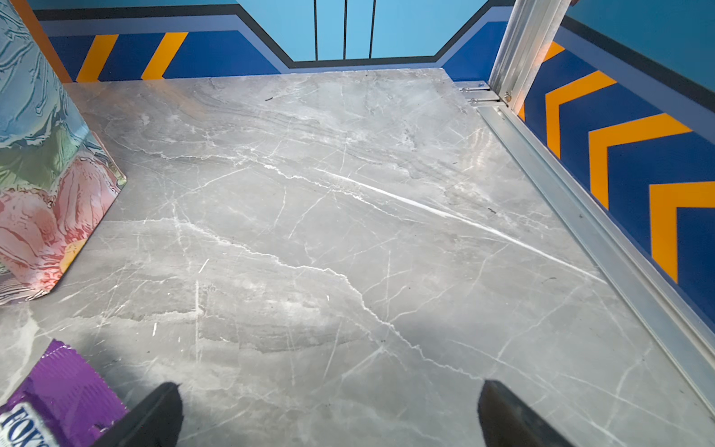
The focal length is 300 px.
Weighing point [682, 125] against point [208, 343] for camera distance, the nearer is point [208, 343].
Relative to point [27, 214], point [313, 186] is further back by 10.0 centimeters.
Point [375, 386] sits 16.7 centimeters from the camera.
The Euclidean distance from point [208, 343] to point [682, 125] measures 39.2 centimeters.
